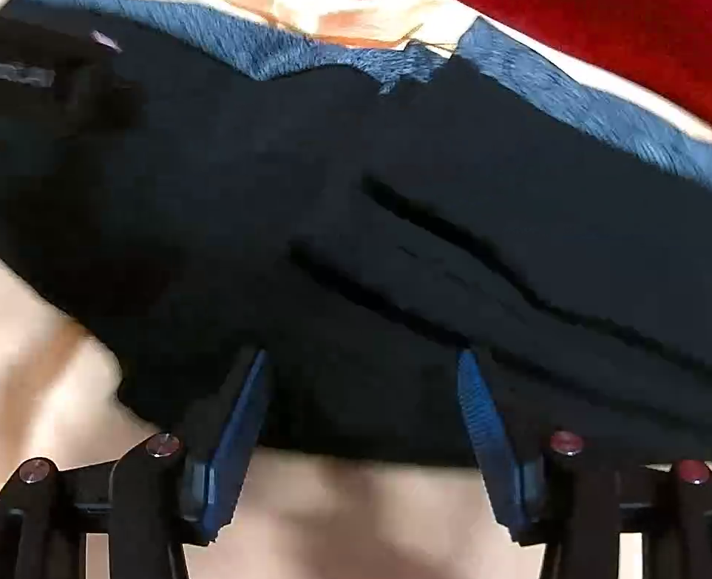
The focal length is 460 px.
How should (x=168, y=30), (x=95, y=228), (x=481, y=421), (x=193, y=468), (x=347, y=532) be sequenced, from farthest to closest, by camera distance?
(x=168, y=30) > (x=95, y=228) > (x=347, y=532) > (x=481, y=421) > (x=193, y=468)

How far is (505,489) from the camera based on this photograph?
7.6cm

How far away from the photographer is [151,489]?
6.7 centimetres

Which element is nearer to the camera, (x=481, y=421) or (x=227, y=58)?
(x=481, y=421)

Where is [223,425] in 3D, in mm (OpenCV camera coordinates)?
(-27, 28, 87)

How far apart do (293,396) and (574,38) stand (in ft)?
0.870

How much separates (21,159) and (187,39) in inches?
4.72

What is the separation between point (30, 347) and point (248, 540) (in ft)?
0.428

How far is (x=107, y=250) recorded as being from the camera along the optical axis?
182 mm

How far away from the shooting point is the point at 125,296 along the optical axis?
0.176 m

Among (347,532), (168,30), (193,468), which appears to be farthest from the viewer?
(168,30)

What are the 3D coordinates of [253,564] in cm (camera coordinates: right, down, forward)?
(-3.9, 10.5, 14.7)

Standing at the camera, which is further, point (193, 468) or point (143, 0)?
point (143, 0)

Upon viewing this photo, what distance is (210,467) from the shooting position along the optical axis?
0.250 ft

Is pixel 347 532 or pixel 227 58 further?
pixel 227 58

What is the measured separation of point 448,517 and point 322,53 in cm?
23.4

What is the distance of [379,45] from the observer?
25.6 cm

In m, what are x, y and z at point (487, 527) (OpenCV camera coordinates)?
(0.048, 0.091, 0.150)

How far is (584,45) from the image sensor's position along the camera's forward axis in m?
0.235

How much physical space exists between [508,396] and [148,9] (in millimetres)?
287

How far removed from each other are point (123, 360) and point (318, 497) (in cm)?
9.3

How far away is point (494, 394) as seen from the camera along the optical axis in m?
0.095

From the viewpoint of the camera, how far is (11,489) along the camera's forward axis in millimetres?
61
